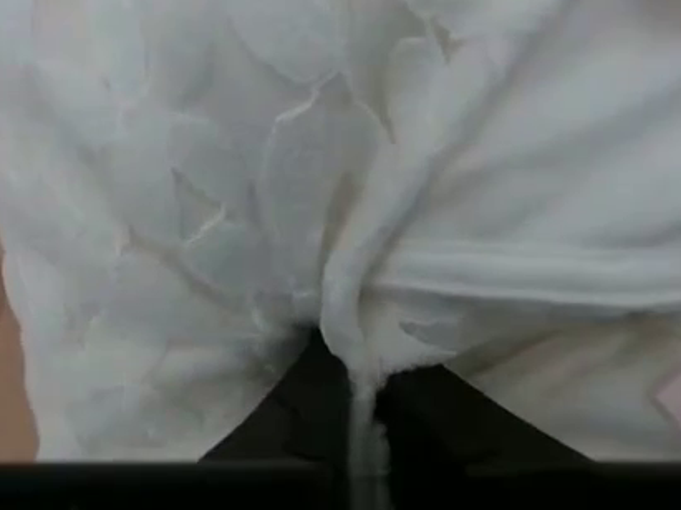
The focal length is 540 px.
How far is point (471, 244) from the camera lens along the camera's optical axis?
3.52 inches

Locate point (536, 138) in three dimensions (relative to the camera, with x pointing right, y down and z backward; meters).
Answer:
(0.030, -0.018, -0.086)

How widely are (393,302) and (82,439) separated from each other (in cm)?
6.1

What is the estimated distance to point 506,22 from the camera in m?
0.08

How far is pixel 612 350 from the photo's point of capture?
94 mm

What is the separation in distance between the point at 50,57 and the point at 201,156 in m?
0.03

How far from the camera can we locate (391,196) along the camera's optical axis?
8.5cm

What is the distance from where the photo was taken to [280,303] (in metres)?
0.09

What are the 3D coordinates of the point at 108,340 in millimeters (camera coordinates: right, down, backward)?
(-41, 15, -90)

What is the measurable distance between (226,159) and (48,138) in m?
0.03

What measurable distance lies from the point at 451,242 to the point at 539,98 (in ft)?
0.09

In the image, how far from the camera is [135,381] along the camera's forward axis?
3.55 inches

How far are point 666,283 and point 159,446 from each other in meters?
0.09

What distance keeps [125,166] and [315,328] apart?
4.2 centimetres

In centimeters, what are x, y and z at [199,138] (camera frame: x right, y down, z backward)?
(-2.2, -1.8, -8.1)

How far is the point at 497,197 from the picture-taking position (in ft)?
0.29

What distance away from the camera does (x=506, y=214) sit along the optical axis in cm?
8.9

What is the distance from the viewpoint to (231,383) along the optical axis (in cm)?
9.3
